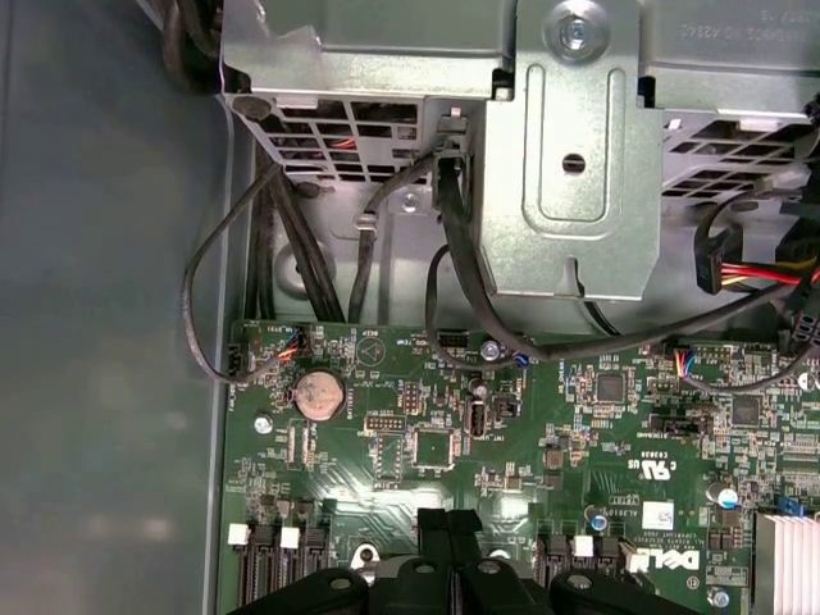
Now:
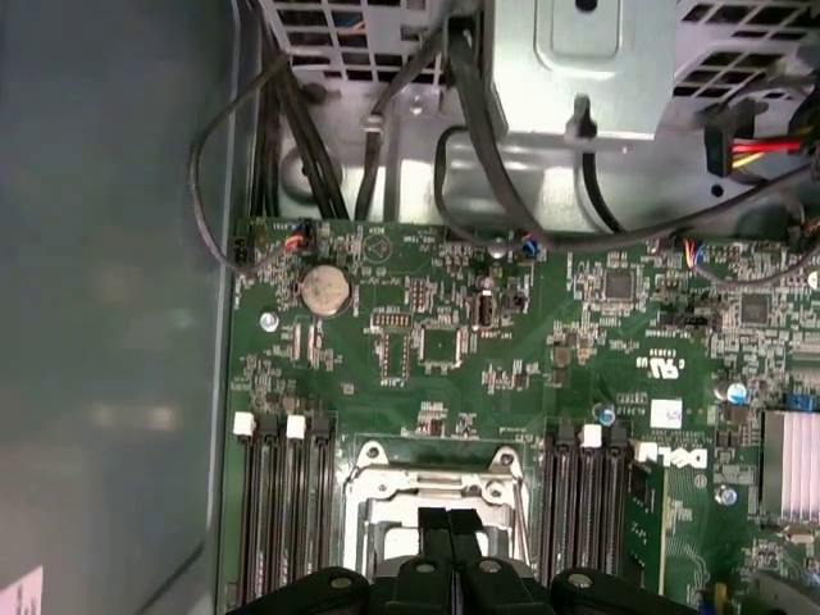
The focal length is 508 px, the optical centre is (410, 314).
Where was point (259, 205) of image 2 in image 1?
[253, 302]
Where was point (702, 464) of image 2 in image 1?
[694, 565]
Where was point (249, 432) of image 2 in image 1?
[243, 541]
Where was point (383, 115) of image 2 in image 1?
[376, 214]
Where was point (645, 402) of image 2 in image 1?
[636, 504]
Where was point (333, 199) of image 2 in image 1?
[327, 297]
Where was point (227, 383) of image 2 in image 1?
[222, 486]
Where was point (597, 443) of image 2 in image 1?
[589, 553]
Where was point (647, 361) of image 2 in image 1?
[639, 463]
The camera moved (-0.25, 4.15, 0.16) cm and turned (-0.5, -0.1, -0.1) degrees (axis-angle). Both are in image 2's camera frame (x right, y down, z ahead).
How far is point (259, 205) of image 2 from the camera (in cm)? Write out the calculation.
Same point in image 1: (253, 302)
Lens distortion: small
With the camera's turn undone = (253, 302) rotated by (0.5, 0.1, 0.1) degrees = (254, 297)
Disparity in y = 297 - 205 = 92 px
Pixels from centre = 297 - 314 = -17 px
Depth = (focal length × move down - pixels from centre × move ahead) / disparity = (508 × 4.15 - (-17) × 0.16) / 92 = (2108.2 - (-2.72)) / 92 = 2110.92 / 92 = 22.9 cm
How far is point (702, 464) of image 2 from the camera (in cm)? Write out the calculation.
Same point in image 1: (694, 565)
Lens distortion: small
With the camera's turn undone = (694, 565) rotated by (0.5, 0.1, 0.1) degrees = (694, 560)
Disparity in y = 560 - 464 = 96 px
Pixels from centre = 560 - 314 = 246 px
Depth = (focal length × move down - pixels from centre × move ahead) / disparity = (508 × 4.15 - 246 × 0.16) / 96 = (2108.2 - 39.36) / 96 = 2068.84 / 96 = 21.6 cm
